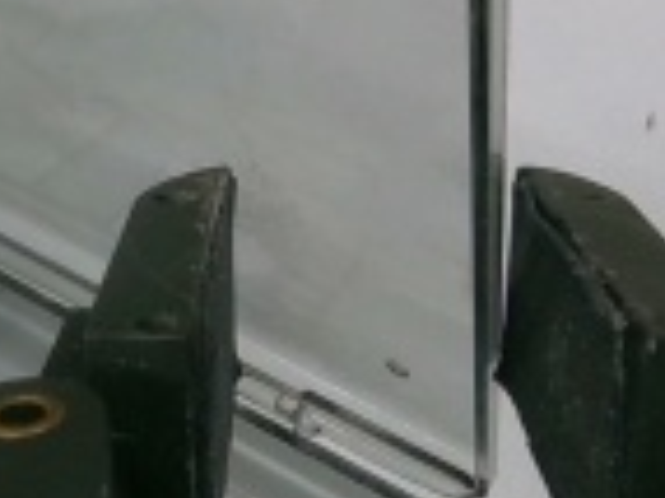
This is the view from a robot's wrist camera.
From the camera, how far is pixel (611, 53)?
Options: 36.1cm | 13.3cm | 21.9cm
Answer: 21.9cm
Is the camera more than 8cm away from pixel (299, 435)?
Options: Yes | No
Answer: Yes
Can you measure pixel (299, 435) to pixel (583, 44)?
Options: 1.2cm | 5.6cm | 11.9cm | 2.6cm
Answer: 11.9cm
